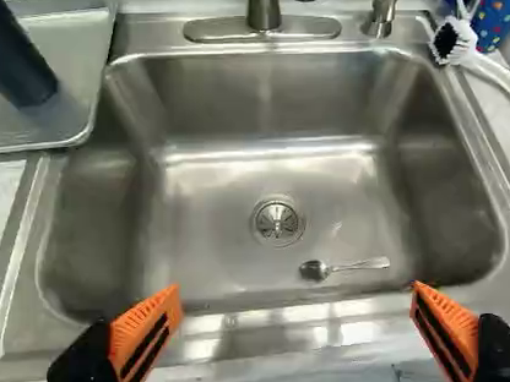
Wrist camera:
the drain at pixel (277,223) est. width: 9.4 cm
